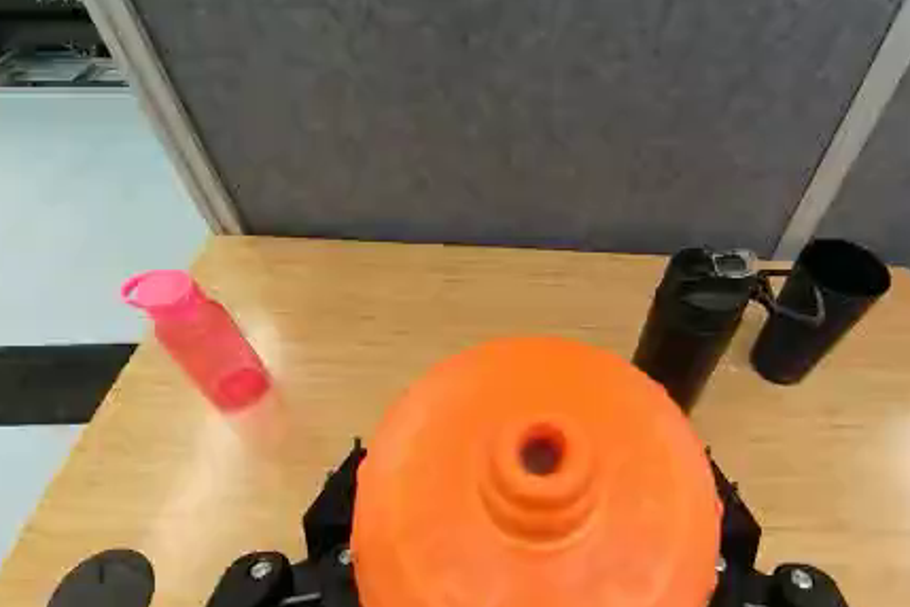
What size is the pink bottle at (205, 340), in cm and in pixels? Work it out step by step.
Physical span: about 17.8 cm
Edge pixels: (147, 272), (255, 400)
Span in the image = sqrt((255 - 147)^2 + (400 - 272)^2) = 167 px
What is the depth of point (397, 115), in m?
0.65
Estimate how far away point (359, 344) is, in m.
0.66
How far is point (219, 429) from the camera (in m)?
0.58
